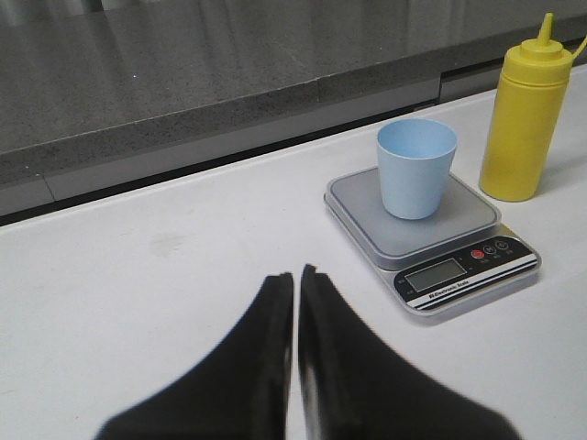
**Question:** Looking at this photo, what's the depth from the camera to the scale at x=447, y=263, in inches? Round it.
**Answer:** Depth: 17 inches.

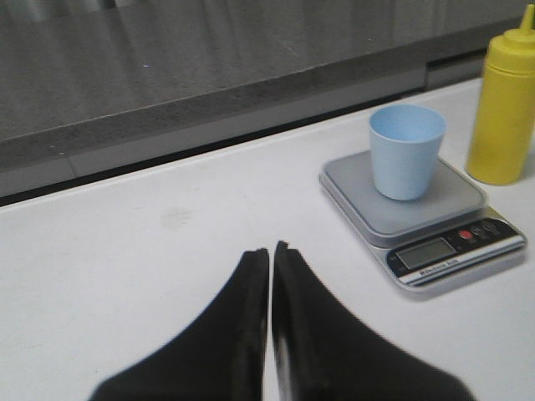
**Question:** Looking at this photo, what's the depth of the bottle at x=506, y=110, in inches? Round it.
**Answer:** Depth: 18 inches.

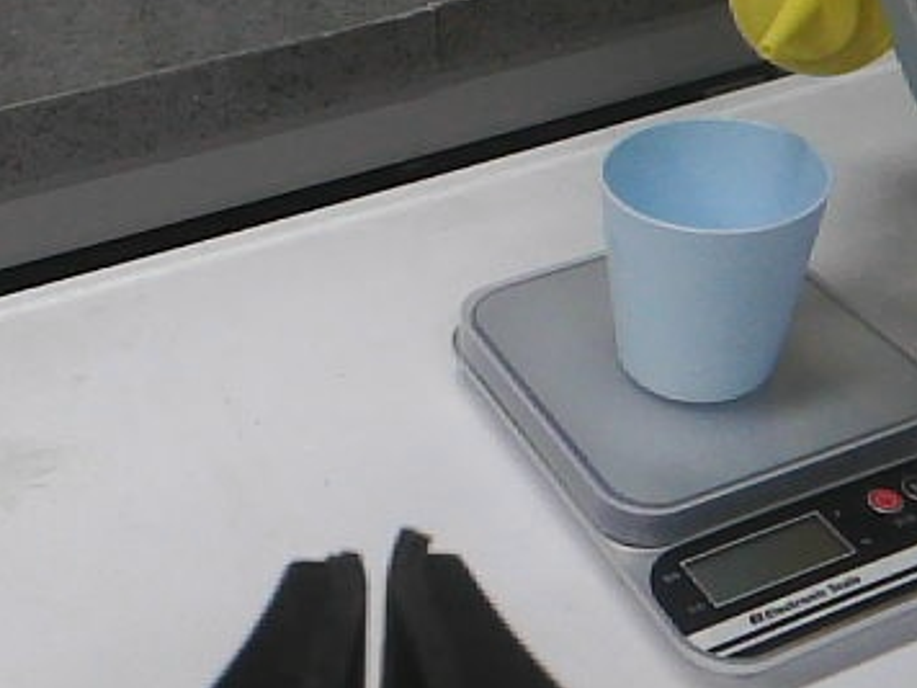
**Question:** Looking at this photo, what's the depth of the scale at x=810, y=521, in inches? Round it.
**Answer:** Depth: 17 inches.

